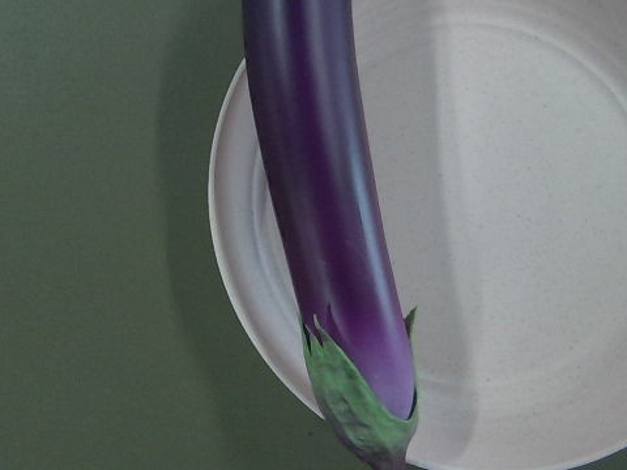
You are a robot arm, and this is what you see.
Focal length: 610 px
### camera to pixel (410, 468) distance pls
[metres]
Close to 0.266m.

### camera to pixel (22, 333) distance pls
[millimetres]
Pixel (22, 333) sits about 271mm away.

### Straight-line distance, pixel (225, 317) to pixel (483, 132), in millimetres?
~144mm

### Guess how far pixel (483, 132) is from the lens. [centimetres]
It's about 27.7cm away.

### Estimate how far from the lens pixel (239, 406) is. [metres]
Roughly 0.268m from the viewpoint.

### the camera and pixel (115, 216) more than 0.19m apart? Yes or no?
Yes

